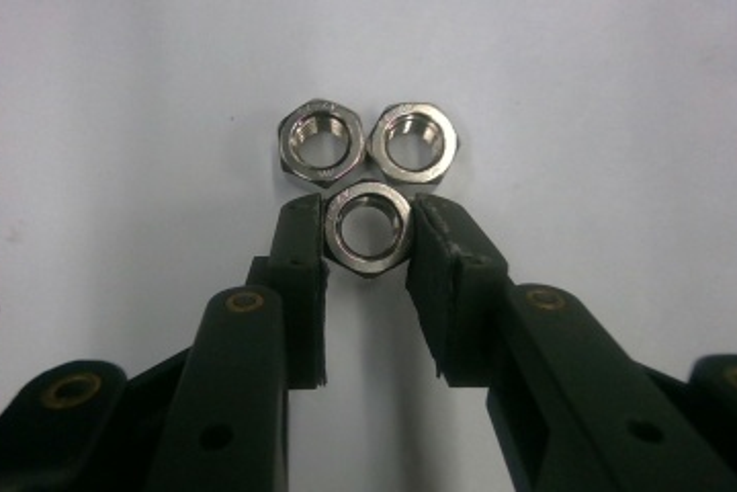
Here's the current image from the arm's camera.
Determine the physical width of the hex nut at pixel x=408, y=117. (in millimeters) Digits only.
21

The steel nut at pixel x=320, y=117 — how wide is it in reality, in millimeters? Digits only.
20

